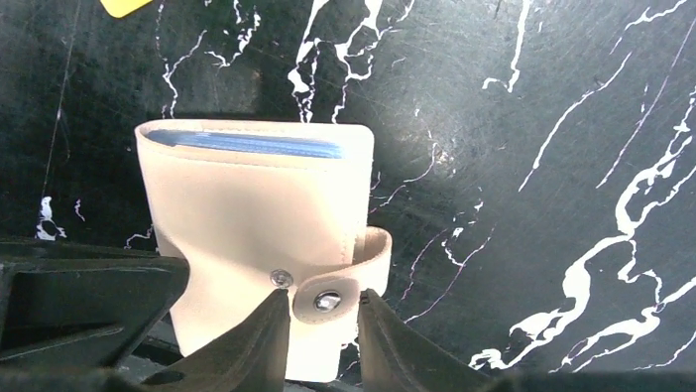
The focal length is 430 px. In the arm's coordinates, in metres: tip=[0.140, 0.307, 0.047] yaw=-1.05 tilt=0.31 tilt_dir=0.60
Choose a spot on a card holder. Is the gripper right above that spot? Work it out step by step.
Card holder: pixel (261, 212)
Going straight down, the gripper lands at: (322, 289)
Offset right in the picture ≈ -0.021 m
Offset up in the picture ≈ 0.026 m
Picture right, in the arm's axes = (cos(yaw), sin(yaw)) = (cos(-1.05), sin(-1.05)) = (0.498, -0.867)
Picture up, in the arm's axes = (-sin(yaw), cos(yaw)) = (0.867, 0.498)
Move = offset right · picture right + offset up · picture up = -0.021 · (0.498, -0.867) + 0.026 · (0.867, 0.498) = (0.012, 0.031) m
Goal = tip + move = (0.140, 0.307) + (0.012, 0.031) = (0.152, 0.338) m
Distance to move = √(0.012² + 0.031²) = 0.033 m
Lined up (within 0.02 m)? 0.033 ≥ 0.02, so no
